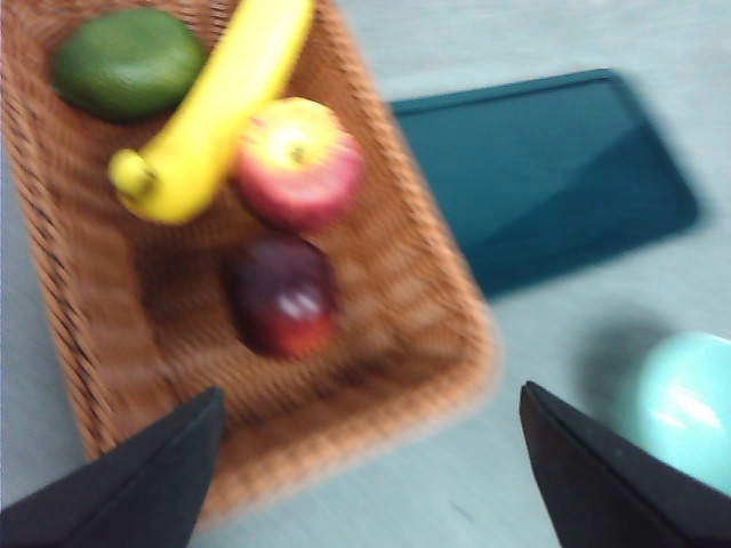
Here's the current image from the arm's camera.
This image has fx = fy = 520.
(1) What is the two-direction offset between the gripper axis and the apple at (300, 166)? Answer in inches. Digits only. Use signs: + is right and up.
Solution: (-1.6, 1.1)
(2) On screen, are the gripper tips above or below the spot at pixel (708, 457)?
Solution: above
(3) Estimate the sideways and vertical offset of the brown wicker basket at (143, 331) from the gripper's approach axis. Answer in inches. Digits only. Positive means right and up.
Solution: (-4.9, -2.2)
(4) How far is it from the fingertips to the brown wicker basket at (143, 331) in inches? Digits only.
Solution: 7.8
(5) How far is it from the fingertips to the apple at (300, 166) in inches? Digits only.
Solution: 7.0
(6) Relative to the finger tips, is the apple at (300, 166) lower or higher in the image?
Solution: higher
